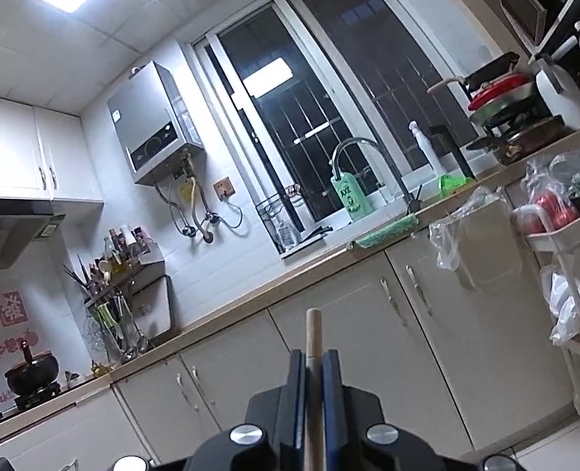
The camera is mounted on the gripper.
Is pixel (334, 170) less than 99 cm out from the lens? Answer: No.
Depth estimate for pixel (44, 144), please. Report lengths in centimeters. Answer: Approximately 166.8 cm.
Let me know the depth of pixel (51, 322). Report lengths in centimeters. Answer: Approximately 167.1 cm.
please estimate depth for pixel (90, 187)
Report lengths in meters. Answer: Approximately 1.893 m.
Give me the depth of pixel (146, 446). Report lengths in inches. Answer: Approximately 48.3 in.
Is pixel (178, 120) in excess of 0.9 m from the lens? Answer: Yes.
